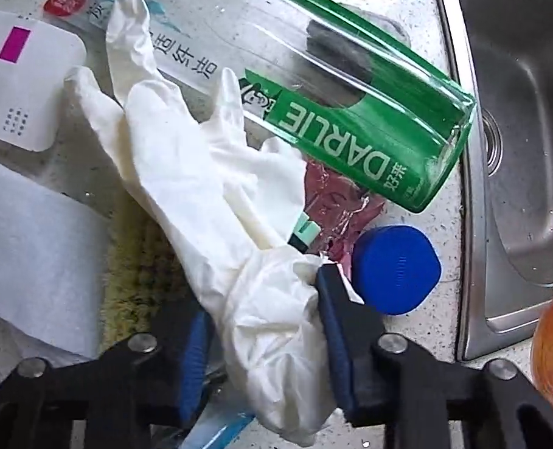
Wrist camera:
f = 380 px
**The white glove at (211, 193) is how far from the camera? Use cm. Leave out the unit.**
11.0

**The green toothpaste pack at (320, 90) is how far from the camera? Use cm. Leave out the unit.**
15.2

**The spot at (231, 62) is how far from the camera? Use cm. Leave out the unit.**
14.9

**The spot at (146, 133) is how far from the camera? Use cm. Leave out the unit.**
10.7

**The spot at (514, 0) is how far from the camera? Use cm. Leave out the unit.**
34.3

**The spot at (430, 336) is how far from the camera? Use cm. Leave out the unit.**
19.8

